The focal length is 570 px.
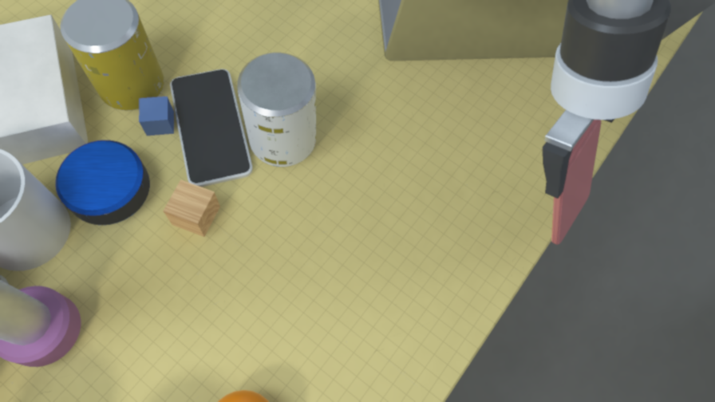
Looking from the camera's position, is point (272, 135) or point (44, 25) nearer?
point (272, 135)

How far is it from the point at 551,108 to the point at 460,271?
240 mm

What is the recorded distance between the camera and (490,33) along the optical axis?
0.627 meters

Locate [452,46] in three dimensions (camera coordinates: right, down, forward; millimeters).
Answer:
(110, -179, 658)

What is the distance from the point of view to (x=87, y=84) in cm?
65.2

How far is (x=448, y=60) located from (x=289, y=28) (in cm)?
20.0

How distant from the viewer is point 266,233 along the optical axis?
0.593 m

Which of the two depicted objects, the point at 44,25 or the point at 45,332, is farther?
the point at 44,25

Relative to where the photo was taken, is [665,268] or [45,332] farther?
[665,268]

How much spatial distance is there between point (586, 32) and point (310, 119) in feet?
0.912

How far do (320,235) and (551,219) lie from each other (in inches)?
9.89

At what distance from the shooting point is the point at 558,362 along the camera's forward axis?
121.4cm

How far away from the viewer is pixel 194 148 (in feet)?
2.028

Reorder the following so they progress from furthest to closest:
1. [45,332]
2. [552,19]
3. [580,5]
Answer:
[552,19], [45,332], [580,5]

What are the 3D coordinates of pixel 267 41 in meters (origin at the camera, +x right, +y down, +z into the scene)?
(-0.109, -0.195, 0.693)

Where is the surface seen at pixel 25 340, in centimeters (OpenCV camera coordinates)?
(-28.6, 12.1, 49.0)

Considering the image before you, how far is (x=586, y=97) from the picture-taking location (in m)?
0.404

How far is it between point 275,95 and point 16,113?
0.876ft

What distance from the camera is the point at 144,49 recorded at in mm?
583

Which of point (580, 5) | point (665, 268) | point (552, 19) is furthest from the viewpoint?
point (665, 268)

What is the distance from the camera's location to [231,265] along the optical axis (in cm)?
57.6

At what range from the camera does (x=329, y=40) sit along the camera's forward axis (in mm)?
699

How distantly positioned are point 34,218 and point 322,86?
1.090 ft
